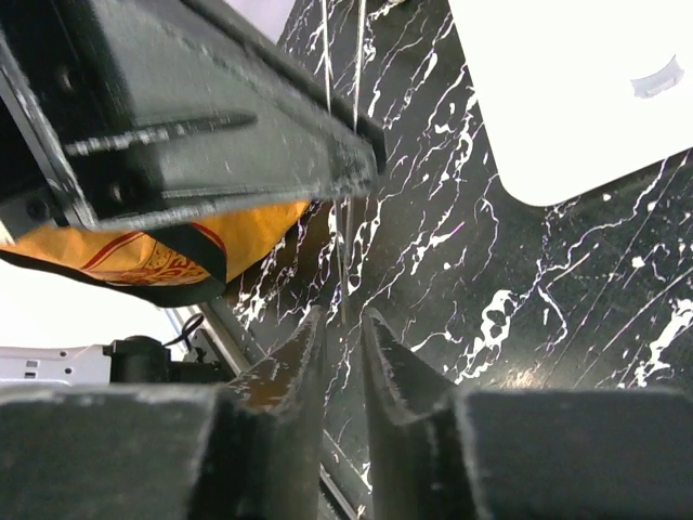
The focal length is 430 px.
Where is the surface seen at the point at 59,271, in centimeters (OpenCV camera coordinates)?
(-29.3, 0.7, 42.2)

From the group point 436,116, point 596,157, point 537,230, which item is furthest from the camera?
point 436,116

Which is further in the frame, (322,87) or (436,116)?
(436,116)

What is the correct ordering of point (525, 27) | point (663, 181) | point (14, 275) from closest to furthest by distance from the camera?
point (663, 181) → point (525, 27) → point (14, 275)

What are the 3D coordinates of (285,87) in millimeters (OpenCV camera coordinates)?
(-16, -42, 100)

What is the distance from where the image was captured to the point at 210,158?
0.112 metres

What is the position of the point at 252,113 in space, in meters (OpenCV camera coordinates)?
(-0.024, -0.037, 0.104)

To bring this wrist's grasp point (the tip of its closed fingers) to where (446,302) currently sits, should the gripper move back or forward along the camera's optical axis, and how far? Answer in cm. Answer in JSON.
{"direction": "forward", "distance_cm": 19.9}

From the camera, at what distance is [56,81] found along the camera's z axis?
10.0 cm

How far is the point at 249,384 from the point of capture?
8.2 cm

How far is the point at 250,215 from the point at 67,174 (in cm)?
37.6

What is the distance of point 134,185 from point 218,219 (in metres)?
0.341

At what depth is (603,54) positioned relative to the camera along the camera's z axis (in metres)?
0.298

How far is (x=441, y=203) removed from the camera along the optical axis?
0.374 meters

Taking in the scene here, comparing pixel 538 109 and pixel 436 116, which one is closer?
pixel 538 109

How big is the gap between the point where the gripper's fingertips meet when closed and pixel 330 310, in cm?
29.4

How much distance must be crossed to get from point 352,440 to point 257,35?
348 millimetres

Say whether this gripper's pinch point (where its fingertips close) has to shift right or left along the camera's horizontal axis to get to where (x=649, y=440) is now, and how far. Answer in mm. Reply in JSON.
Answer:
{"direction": "right", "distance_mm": 24}

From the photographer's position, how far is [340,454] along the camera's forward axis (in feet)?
1.285

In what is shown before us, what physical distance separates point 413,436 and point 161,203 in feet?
0.335

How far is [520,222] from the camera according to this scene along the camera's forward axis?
1.047 ft

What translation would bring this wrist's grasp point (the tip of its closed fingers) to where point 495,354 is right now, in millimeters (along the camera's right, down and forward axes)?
(108, 47, 160)

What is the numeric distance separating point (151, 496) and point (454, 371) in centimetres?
32.2

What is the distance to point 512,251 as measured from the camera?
12.52 inches

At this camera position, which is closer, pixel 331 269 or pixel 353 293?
pixel 353 293

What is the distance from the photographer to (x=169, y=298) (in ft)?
1.631

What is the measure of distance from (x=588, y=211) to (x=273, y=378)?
0.275 meters
